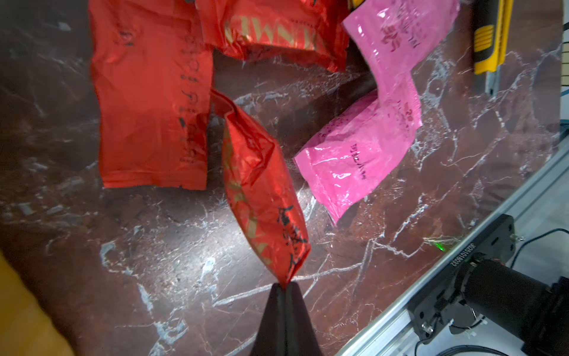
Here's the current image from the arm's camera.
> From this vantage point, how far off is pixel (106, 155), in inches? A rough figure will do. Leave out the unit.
4
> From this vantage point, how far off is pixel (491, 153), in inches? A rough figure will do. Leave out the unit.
10
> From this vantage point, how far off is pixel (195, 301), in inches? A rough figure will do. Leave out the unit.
6
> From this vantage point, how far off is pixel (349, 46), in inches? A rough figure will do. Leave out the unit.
6
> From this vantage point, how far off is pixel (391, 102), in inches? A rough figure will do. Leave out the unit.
6
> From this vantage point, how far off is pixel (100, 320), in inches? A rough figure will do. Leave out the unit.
5
